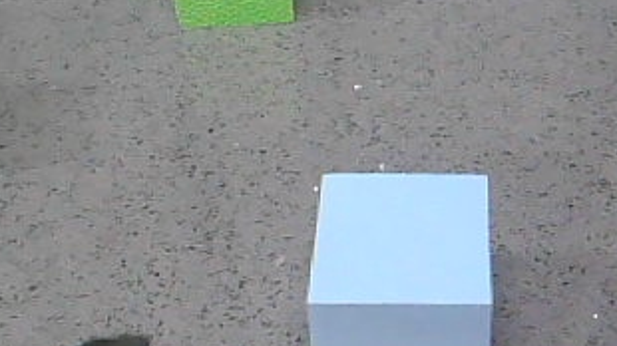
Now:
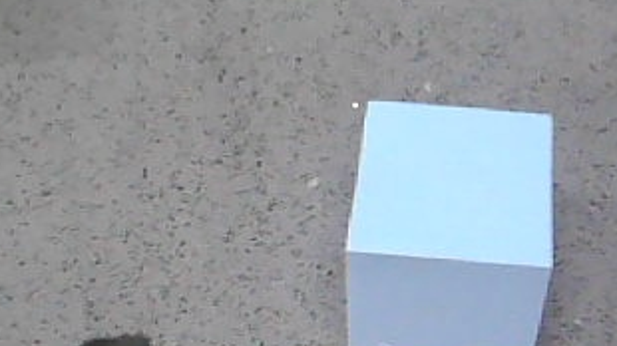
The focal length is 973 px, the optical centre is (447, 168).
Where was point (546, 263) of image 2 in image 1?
[486, 300]
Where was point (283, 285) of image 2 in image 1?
out of view
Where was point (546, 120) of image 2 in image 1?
[483, 179]
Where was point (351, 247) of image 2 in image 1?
[310, 300]
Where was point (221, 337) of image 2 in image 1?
out of view
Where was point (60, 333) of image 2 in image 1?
out of view
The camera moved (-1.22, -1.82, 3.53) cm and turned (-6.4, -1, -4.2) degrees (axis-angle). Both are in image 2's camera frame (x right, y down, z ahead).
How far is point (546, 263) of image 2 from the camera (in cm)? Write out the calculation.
Same point in image 1: (486, 300)
Lens distortion: small
Corrected for the turn = (486, 300) rotated by (6.4, 1, 4.2) degrees = (497, 194)
Parallax in y = 194 − 263 = -69 px
Pixels from centre = 194 − 168 = 26 px
Depth = (focal length × move down − pixels from centre × move ahead) ÷ parallax = (973 × (-1.82) − 26 × 3.53) ÷ (-69) = (-1770.86 − 91.78) ÷ (-69) = -1862.64 ÷ (-69) = 27.0 cm
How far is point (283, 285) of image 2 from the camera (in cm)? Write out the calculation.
Same point in image 1: out of view, so can't triangulate
Estimated depth ≈ 33.8 cm
